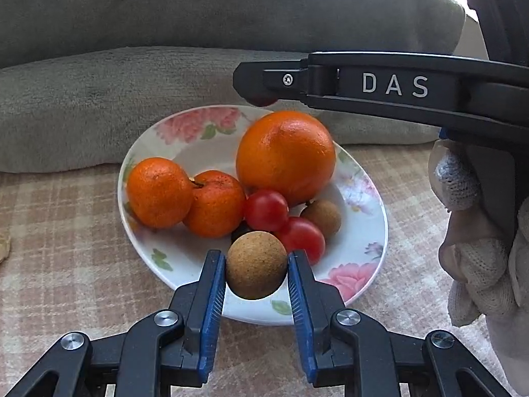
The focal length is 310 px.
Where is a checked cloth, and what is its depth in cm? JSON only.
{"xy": [35, 222], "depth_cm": 16.7}
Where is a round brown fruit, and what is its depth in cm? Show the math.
Position in the image: (256, 265)
Endpoints: (256, 231), (256, 299)
Span in pixels = 299 − 231 = 68 px
Real span ≈ 2.7 cm
Distance = focal length × real span / span in pixels = 310 × 2.7 / 68 = 12.3 cm
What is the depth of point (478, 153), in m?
0.092
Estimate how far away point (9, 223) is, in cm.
15.9
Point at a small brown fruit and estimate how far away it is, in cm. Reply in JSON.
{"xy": [322, 217], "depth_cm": 19.5}
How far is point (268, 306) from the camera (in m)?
0.147
